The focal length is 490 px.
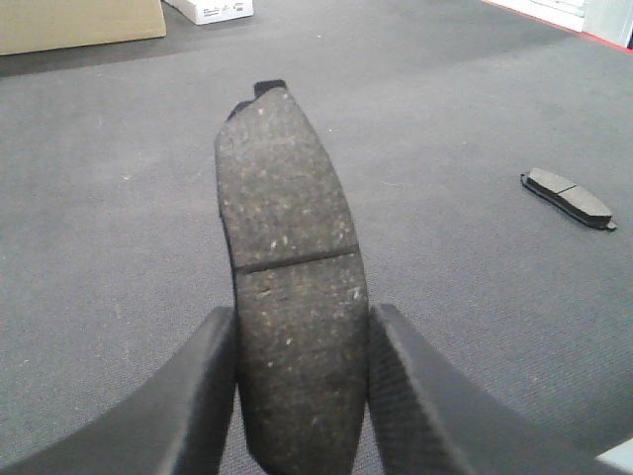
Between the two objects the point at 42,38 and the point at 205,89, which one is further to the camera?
the point at 42,38

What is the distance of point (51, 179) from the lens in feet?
2.00

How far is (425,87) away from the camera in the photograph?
2.622 feet

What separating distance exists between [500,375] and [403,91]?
0.53 meters

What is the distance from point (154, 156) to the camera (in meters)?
0.64

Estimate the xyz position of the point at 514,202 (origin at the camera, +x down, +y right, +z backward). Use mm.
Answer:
(-16, 231, -540)

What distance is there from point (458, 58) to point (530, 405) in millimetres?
698

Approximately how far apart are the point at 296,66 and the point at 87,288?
1.915 ft

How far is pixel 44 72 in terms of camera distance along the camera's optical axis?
904 mm

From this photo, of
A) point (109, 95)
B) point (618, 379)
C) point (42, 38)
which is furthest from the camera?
point (42, 38)

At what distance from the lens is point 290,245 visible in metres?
0.12

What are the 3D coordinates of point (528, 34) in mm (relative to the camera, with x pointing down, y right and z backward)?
(-371, 452, -996)

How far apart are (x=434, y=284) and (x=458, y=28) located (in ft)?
2.56

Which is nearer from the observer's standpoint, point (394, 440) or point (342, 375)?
point (394, 440)

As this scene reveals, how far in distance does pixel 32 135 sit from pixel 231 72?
342mm

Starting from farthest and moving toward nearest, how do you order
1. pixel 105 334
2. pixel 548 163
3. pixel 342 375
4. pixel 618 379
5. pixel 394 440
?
pixel 548 163 → pixel 105 334 → pixel 618 379 → pixel 342 375 → pixel 394 440

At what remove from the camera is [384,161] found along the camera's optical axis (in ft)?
2.02

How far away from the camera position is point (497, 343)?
395 millimetres

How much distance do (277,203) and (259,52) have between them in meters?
0.90

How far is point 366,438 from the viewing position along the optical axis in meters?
0.32

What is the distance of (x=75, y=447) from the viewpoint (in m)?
0.07

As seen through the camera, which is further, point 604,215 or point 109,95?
point 109,95

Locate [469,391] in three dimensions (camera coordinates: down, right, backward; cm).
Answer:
(3.0, 2.8, -8.5)
